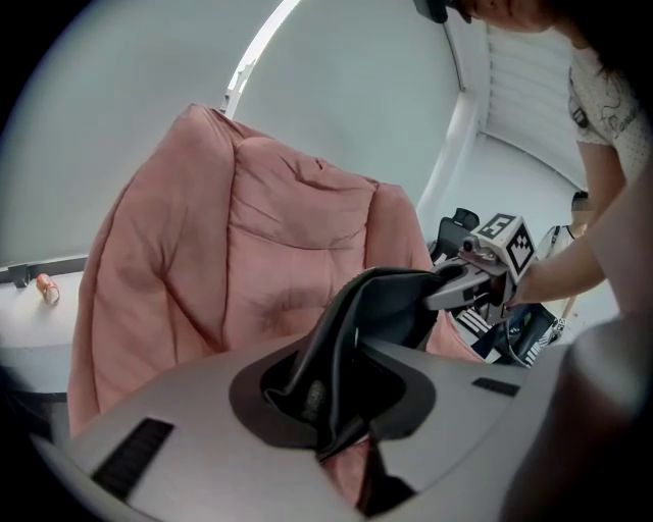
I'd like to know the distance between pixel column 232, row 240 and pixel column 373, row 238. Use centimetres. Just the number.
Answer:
35.1
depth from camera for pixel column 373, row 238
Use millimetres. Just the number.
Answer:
427
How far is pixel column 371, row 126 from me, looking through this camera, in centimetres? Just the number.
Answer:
57.6
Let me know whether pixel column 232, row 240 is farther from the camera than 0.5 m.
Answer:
No
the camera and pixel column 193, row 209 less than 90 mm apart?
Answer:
No
